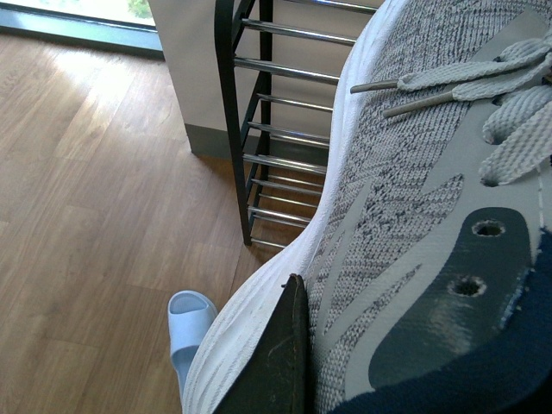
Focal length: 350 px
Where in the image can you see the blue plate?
I don't see any blue plate in this image.

